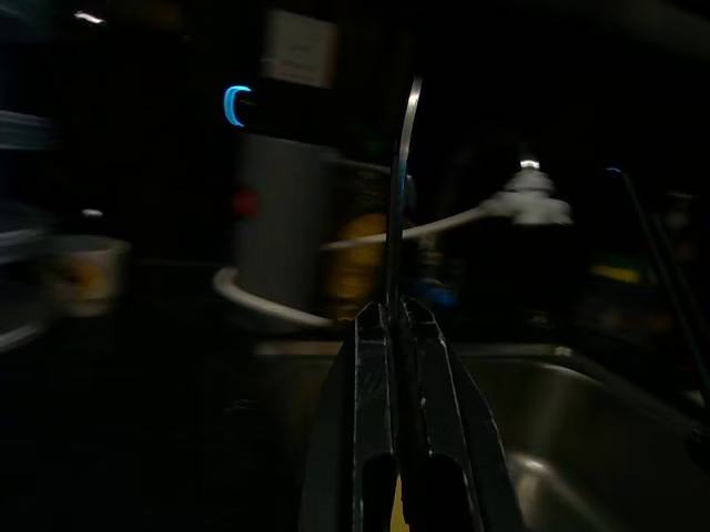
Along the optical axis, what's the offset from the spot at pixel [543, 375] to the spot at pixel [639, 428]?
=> -94 millimetres
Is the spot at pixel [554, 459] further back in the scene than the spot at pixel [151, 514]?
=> yes
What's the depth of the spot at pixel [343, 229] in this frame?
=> 611 millimetres
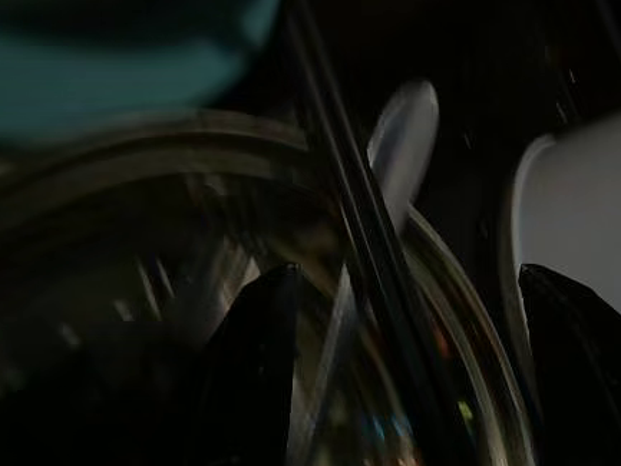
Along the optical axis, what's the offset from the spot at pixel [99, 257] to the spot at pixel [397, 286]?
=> -25 millimetres
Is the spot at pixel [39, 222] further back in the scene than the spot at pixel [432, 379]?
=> yes
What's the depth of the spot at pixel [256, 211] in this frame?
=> 162 millimetres
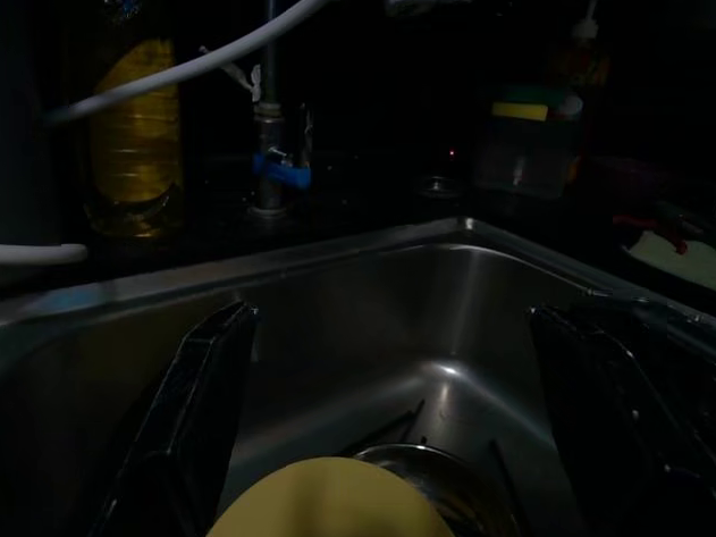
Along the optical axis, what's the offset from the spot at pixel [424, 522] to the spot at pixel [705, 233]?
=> 223 millimetres
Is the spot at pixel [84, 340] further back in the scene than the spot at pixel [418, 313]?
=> no
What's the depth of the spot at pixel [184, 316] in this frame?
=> 367 millimetres
